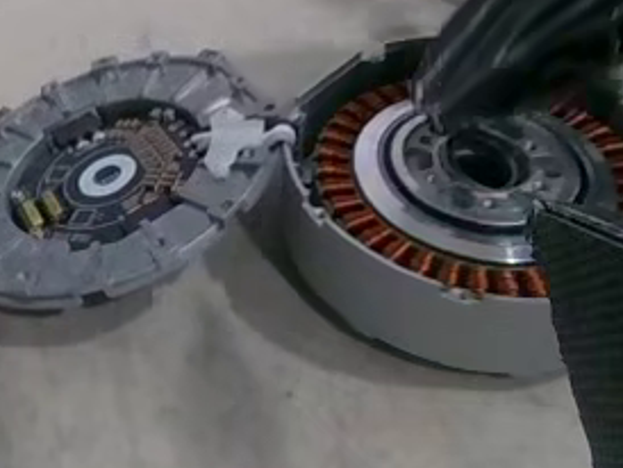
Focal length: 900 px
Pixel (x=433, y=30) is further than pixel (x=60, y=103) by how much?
6.4 cm
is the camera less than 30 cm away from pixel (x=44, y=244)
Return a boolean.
True
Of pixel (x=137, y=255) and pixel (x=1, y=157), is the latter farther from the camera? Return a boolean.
True
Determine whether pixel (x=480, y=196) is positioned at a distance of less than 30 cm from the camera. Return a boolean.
True
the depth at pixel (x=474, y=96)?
20.5 cm
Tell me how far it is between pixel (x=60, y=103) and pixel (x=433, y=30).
13.1 cm
